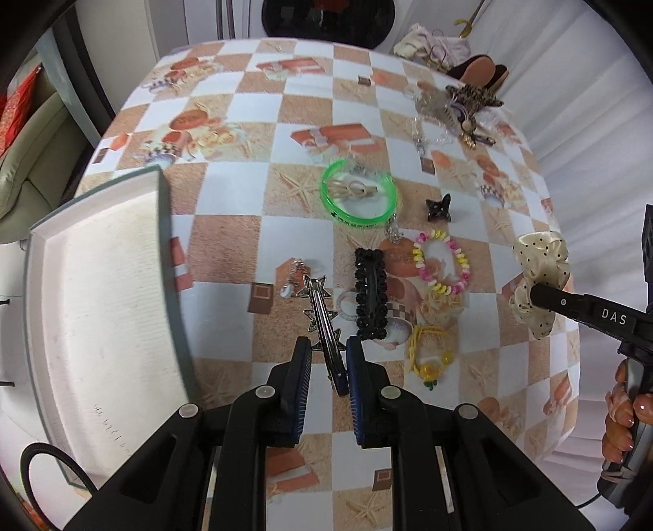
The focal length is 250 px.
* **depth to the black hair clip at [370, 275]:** 218 millimetres
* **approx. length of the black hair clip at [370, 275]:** 79 millimetres
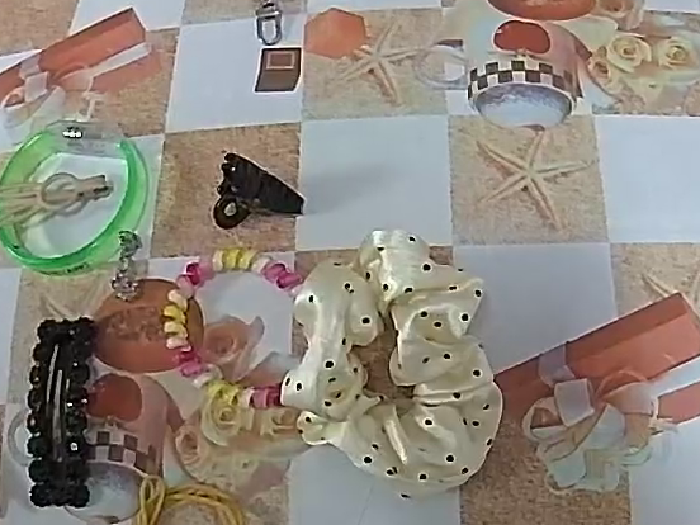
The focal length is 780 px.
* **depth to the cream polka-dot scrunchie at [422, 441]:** 286 millimetres
